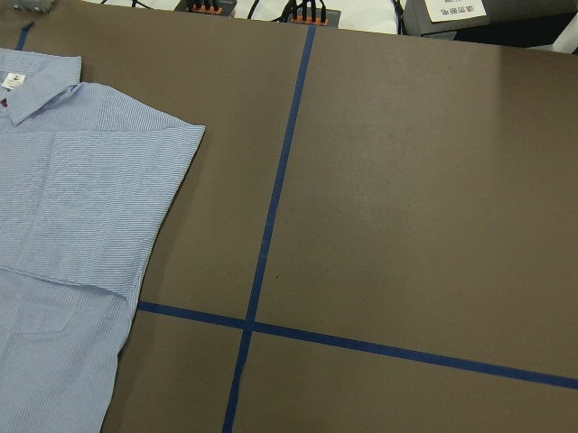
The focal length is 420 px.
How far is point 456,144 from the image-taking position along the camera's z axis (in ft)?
1.648

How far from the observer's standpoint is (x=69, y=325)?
45.8 cm

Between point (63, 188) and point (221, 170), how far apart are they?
195mm

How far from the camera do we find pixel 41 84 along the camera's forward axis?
548 mm

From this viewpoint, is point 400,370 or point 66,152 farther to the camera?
point 66,152

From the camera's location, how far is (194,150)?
1.689 ft

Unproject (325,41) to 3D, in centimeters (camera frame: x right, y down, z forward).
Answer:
(4.7, -23.2, 55.5)

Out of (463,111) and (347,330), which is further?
(463,111)

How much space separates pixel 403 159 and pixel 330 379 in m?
0.264

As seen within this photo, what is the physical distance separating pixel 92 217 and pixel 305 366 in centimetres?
30.2

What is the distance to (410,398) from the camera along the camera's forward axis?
42.3 cm

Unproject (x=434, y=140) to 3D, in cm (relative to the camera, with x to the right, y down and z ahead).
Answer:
(17.5, -9.1, 50.6)

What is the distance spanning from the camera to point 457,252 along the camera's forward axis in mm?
465

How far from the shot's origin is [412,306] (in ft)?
1.476

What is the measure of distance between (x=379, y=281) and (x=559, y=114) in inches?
12.06

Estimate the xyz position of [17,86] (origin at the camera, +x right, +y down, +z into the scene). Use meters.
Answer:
(-0.366, -0.174, 0.559)

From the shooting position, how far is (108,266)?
0.472 metres

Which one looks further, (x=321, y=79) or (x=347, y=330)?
(x=321, y=79)

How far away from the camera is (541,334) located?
1.426ft

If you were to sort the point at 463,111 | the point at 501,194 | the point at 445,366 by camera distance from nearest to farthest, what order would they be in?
the point at 445,366 < the point at 501,194 < the point at 463,111

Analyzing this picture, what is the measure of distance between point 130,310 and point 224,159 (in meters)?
0.205

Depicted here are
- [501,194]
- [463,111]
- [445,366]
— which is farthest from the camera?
[463,111]

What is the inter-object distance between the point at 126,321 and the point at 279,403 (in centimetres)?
18.7
